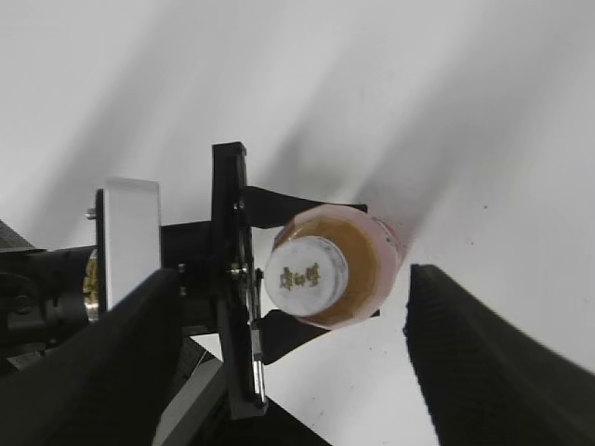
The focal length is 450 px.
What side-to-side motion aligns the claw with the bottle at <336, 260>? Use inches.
right: 0.6 in
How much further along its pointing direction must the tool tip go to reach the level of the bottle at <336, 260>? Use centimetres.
about 4.3 cm
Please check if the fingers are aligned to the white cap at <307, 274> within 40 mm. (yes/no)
yes
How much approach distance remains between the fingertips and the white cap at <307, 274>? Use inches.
about 1.6 in
